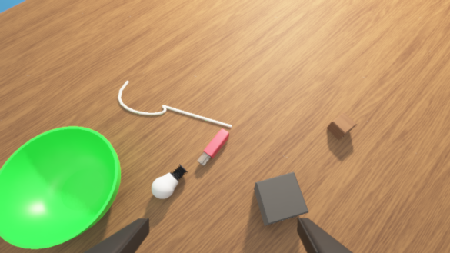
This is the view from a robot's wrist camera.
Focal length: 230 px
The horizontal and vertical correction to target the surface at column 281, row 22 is 87mm to the right and 231mm up.
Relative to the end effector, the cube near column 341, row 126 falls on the right.
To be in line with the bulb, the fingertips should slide 79mm to the left.
